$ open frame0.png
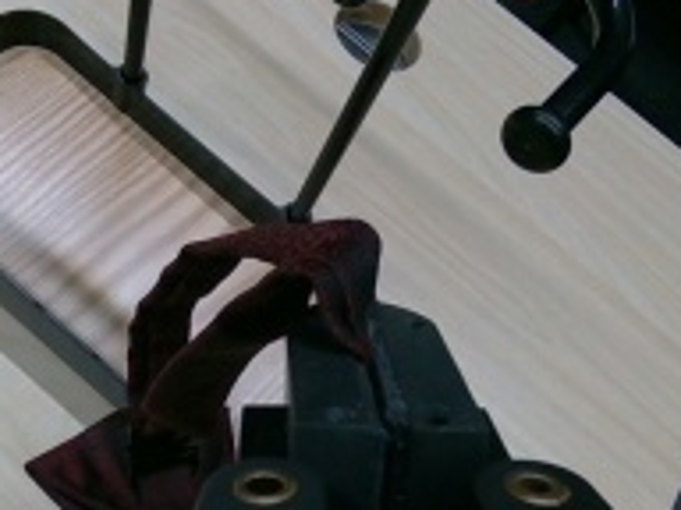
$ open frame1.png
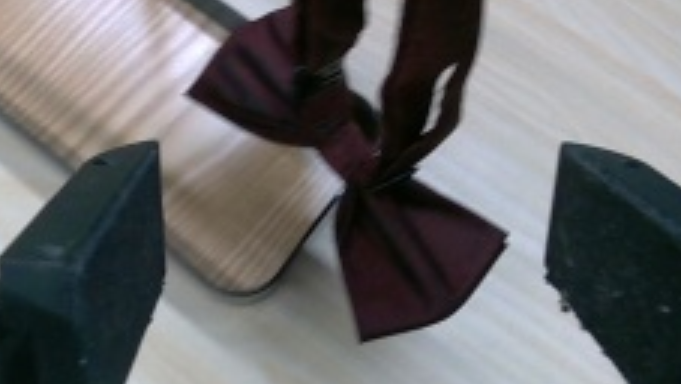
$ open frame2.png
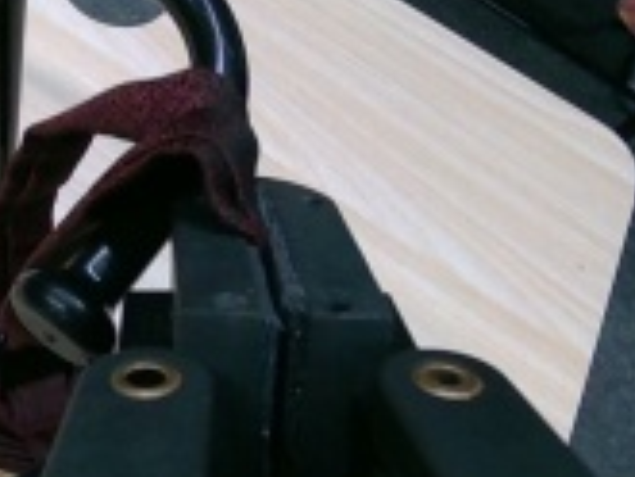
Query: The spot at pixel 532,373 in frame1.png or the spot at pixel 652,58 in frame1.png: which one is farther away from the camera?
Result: spot at pixel 652,58 in frame1.png
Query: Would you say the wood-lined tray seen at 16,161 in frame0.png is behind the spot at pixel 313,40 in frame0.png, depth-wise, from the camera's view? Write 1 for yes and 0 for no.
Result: 0
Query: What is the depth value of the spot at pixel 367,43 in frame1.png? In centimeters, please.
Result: 31.1
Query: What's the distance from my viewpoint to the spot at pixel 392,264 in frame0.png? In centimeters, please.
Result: 35.7
